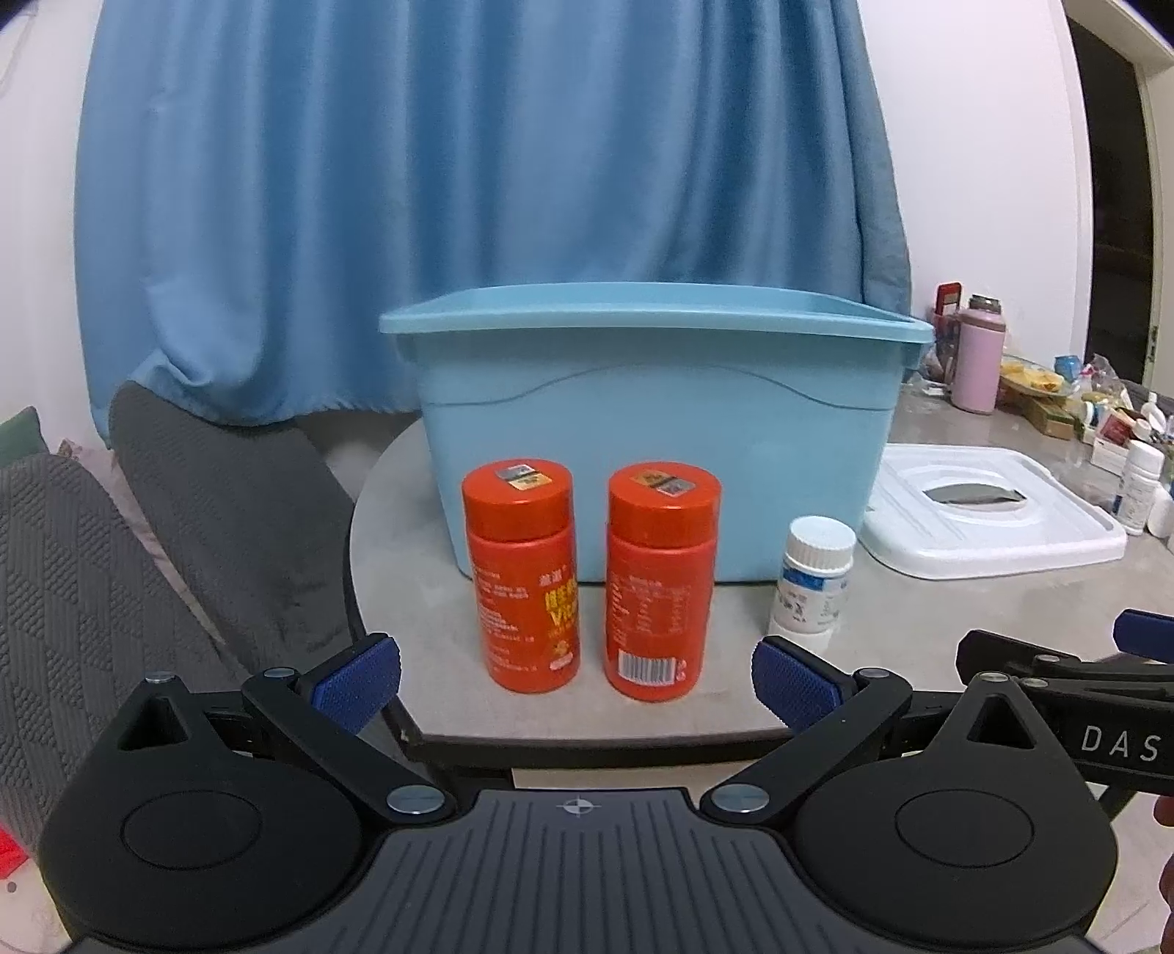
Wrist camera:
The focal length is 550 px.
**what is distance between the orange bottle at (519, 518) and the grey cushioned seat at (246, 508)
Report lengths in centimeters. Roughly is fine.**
I'd say 73 centimeters.

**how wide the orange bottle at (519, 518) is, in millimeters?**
I'd estimate 46 millimeters.

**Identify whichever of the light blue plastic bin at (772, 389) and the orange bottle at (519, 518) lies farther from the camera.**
Probably the light blue plastic bin.

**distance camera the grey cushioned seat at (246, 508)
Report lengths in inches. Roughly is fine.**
Depth: 30 inches.

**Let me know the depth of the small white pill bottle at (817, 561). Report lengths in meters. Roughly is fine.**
I'd say 0.26 meters.

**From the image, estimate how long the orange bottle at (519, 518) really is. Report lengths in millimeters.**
About 115 millimeters.

